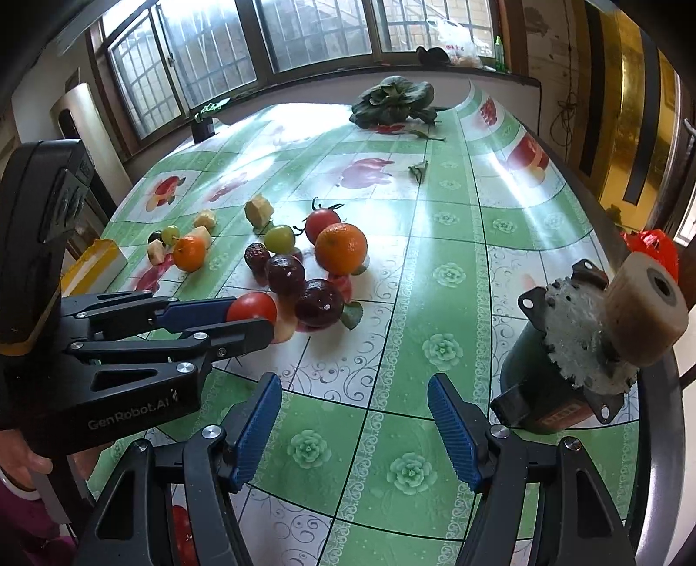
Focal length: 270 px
[request] 20 centimeters: is pixel (183, 338) farther than that from the camera? Yes or no?
[reply] no
[request] depth of pixel (421, 132)
[reply] 35.9 centimeters
[request] what depth is pixel (484, 216) at
[reply] 20.7 centimeters
[request] At what distance from the camera does pixel (386, 94) appear?
[reply] 38.3 centimeters
